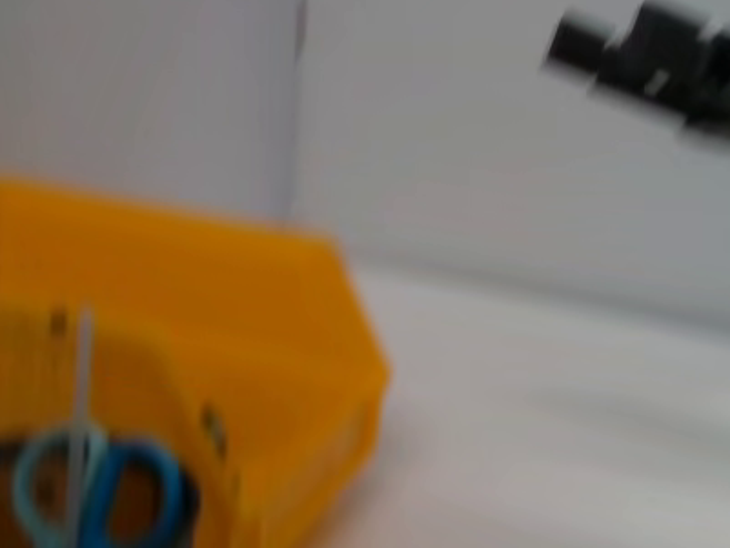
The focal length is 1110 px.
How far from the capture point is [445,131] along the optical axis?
798 millimetres

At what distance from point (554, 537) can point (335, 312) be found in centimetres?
15.6

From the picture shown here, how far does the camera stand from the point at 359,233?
2.761 feet

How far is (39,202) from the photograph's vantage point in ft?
1.769

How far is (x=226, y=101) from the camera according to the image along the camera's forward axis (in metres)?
0.752

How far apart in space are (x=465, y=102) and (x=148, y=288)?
13.36 inches

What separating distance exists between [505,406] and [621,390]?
9.5cm

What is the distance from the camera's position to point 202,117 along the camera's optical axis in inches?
28.69

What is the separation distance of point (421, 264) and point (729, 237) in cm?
22.2

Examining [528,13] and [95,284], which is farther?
[528,13]

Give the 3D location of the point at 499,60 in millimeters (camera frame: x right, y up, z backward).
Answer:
(95, 150, -773)

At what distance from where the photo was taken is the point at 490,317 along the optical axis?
820 millimetres

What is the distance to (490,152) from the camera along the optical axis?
79.0 cm

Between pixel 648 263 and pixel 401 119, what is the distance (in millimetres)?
205

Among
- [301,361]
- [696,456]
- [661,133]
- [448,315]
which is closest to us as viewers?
[301,361]

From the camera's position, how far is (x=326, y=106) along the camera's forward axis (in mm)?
826

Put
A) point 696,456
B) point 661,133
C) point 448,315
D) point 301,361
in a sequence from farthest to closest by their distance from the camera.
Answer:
point 448,315 > point 661,133 > point 696,456 > point 301,361

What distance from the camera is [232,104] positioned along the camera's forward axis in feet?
2.498

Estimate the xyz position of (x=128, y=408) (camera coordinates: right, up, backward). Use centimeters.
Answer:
(-8.1, -4.6, -38.5)

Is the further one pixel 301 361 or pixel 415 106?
pixel 415 106

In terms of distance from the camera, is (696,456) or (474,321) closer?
(696,456)

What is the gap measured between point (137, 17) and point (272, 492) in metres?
0.340

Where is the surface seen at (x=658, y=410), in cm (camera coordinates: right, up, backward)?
(18.8, -8.8, -71.3)
